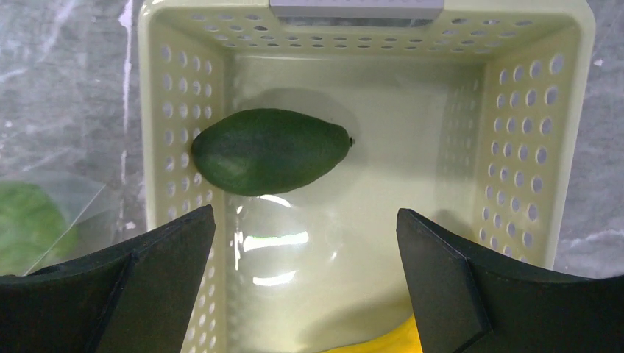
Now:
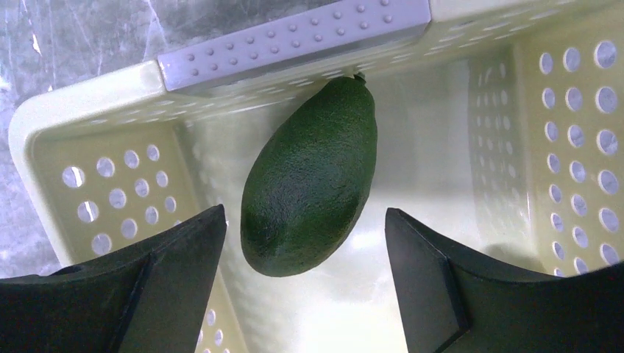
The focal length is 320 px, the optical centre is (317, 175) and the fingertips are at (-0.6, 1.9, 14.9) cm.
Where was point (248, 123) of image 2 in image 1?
[283, 70]
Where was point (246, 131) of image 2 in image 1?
[280, 75]
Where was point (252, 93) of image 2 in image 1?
[304, 39]
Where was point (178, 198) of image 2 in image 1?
[212, 110]
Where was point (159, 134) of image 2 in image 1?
[214, 57]
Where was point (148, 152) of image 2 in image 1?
[205, 65]
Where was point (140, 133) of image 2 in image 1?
[206, 49]
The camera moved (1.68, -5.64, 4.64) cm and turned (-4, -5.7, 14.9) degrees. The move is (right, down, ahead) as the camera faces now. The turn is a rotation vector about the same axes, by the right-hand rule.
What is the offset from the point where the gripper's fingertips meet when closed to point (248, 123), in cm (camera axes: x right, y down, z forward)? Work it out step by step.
Same point in image 1: (283, 70)
Lens distortion: small
Corrected for the turn = (283, 70) rotated by (4, 5.7, -14.9) degrees = (285, 55)
Disparity in y = 55 - 123 = -68 px
Pixels from centre = 55 - 175 = -120 px
Depth = (focal length * move down - pixels from centre * move ahead) / disparity = (320 * (-5.64) - (-120) * 4.64) / (-68) = (-1804.8 - (-556.8)) / (-68) = -1248 / (-68) = 18.4 cm
Right of the camera = (x - centre x) * depth / focal length = (248 - 317) * 18.4 / 320 = -4.0 cm
Down from the camera = (y - centre y) * depth / focal length = (123 - 175) * 18.4 / 320 = -3.0 cm
From the fingertips = (right, down, depth) - fingertips = (-4.0, -3.0, 18.4) - (-0.6, 1.9, 14.9) = (-3.4, -4.9, 3.5) cm
Between the fingers? no
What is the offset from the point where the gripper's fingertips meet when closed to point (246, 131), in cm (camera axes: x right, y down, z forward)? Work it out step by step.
Same point in image 1: (280, 75)
Lens distortion: small
Corrected for the turn = (280, 75) rotated by (4, 5.7, -14.9) degrees = (284, 60)
Disparity in y = 60 - 131 = -71 px
Pixels from centre = 60 - 175 = -115 px
Depth = (focal length * move down - pixels from centre * move ahead) / disparity = (320 * (-5.64) - (-115) * 4.64) / (-71) = (-1804.8 - (-533.6)) / (-71) = -1271.2 / (-71) = 17.9 cm
Right of the camera = (x - centre x) * depth / focal length = (246 - 317) * 17.9 / 320 = -4.0 cm
Down from the camera = (y - centre y) * depth / focal length = (131 - 175) * 17.9 / 320 = -2.5 cm
From the fingertips = (right, down, depth) - fingertips = (-4.0, -2.5, 17.9) - (-0.6, 1.9, 14.9) = (-3.4, -4.4, 3.0) cm
Between the fingers? no
